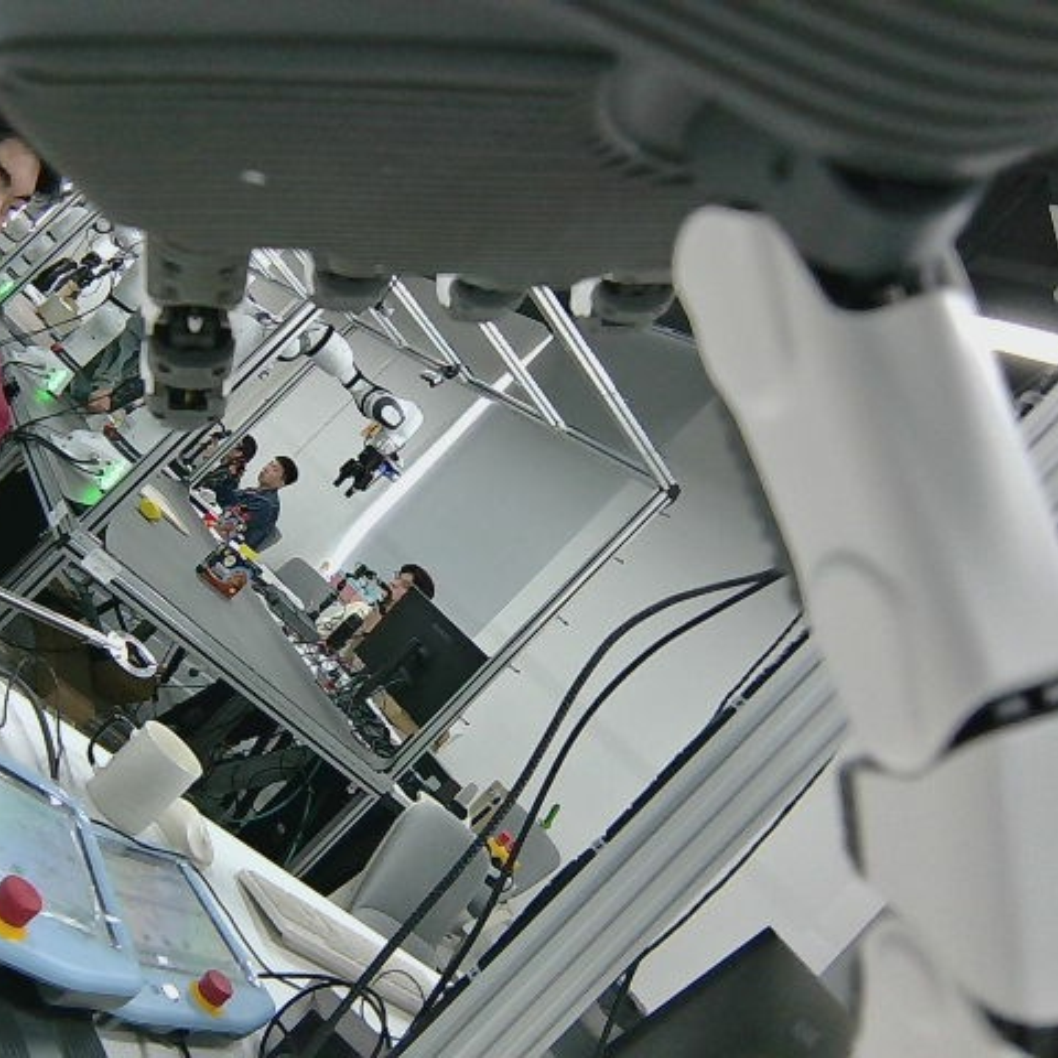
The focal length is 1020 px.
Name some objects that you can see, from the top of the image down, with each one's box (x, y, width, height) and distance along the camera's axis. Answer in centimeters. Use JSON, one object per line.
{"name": "white cup", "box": [86, 721, 117, 114], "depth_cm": 110.5}
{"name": "white cup", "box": [156, 798, 58, 70], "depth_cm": 119.5}
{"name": "white keyboard", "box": [236, 868, 203, 144], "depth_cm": 128.6}

